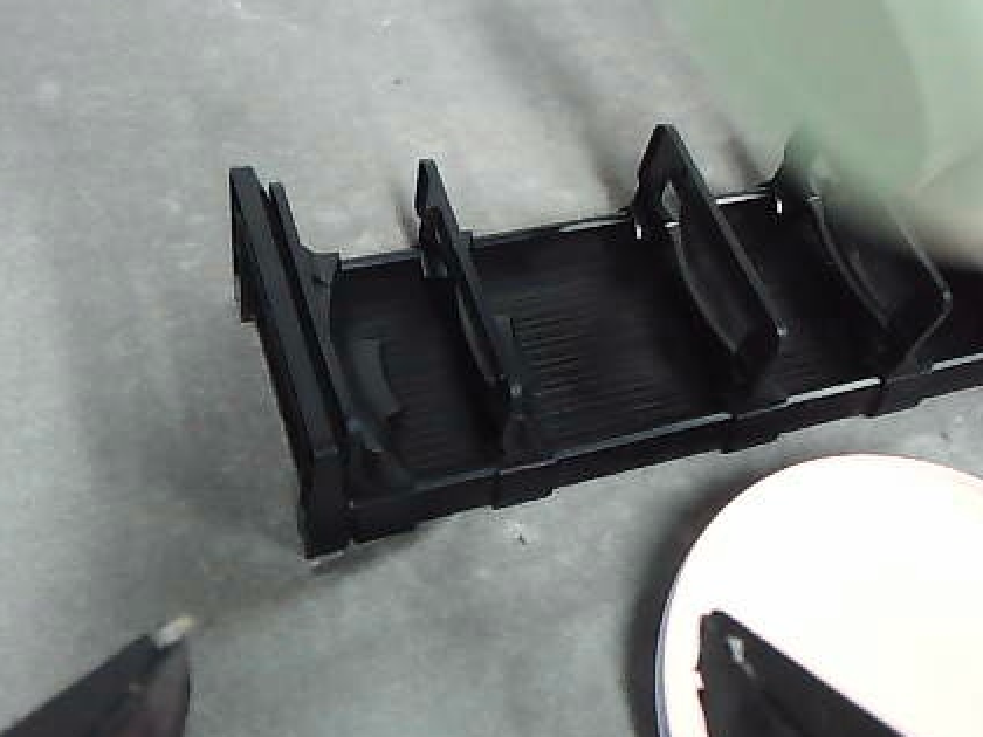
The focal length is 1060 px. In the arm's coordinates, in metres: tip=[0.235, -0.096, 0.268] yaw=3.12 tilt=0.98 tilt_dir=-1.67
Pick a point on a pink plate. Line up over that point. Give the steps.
Pink plate: pixel (930, 593)
Where the gripper would land: below the image
Offset right in the image ≈ 0.214 m
Offset up in the image ≈ 0.128 m
Image right, in the arm's axes = (cos(yaw), sin(yaw)) = (cos(3.12), sin(3.12)) = (-1.000, 0.022)
Image up, in the arm's axes = (-sin(yaw), cos(yaw)) = (-0.022, -1.000)
Move = offset right × image right + offset up × image up = 0.214 × (-1.000, 0.022) + 0.128 × (-0.022, -1.000) = (-0.217, -0.123) m
Target = tip + move = (0.235, -0.096) + (-0.217, -0.123) = (0.018, -0.219) m
Distance to move = √((-0.217)² + (-0.123)²) = 0.249 m
Lined up already (within 0.02 m)? 0.249 ≥ 0.02, so no
